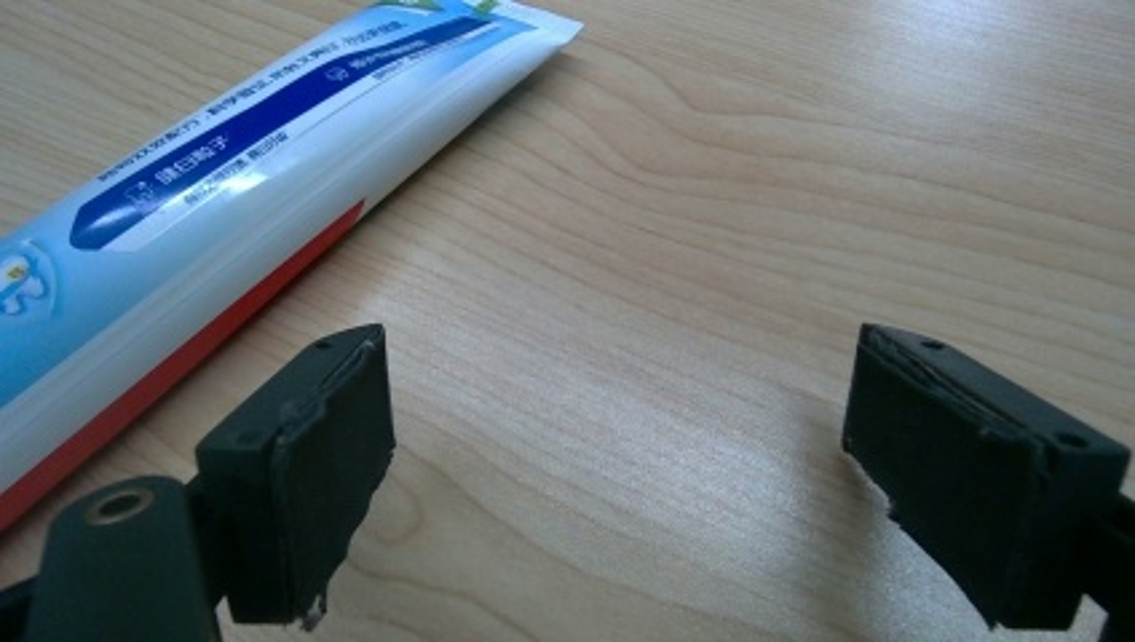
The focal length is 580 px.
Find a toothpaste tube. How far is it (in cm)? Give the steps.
Location: (156, 258)
Edge pixels: (164, 131), (290, 277)
Size in the image = sqrt((290 - 164)^2 + (277 - 131)^2) = 193 px
Actual size: about 3.8 cm
Distance from the camera = focal length * actual size / size in the image = 580 * 3.8 / 193 = 11.4 cm
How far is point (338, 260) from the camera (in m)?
0.138
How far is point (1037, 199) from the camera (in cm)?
13.1
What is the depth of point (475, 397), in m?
0.118
